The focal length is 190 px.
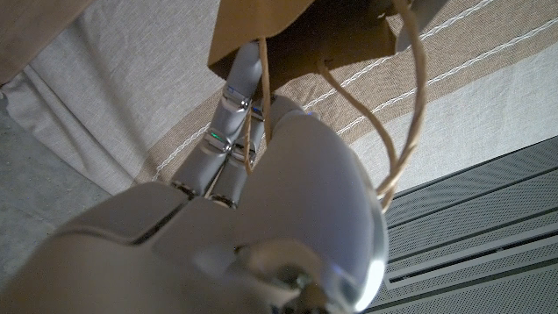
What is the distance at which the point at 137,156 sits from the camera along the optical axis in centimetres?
61.0

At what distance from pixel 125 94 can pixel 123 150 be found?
17.8 cm

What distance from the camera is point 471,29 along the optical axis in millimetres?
435

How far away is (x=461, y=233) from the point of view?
1.075 meters

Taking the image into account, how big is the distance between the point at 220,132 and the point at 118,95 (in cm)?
55.8

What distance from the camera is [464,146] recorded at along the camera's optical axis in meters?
0.592

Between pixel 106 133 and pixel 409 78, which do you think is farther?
pixel 106 133

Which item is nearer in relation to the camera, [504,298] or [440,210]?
[504,298]

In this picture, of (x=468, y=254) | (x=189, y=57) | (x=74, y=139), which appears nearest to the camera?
(x=189, y=57)

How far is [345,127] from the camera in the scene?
552 mm

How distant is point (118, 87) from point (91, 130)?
0.159 metres

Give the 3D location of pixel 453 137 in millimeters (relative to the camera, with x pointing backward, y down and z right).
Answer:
(-576, -53, 520)

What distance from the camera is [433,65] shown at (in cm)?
47.4

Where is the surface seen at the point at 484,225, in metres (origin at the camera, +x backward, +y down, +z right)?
(-1.044, 0.352, 1.132)

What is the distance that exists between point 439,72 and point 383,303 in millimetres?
1111

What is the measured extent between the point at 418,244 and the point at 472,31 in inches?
43.13

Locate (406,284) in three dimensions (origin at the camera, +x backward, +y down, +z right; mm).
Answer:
(-1045, 653, 706)

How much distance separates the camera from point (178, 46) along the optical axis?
455mm

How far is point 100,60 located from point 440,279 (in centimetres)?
158.9

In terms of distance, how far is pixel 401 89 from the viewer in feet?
1.653

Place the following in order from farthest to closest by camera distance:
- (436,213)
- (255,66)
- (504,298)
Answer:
(436,213) → (504,298) → (255,66)

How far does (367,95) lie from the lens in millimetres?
510

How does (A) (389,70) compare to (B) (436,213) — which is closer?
(A) (389,70)
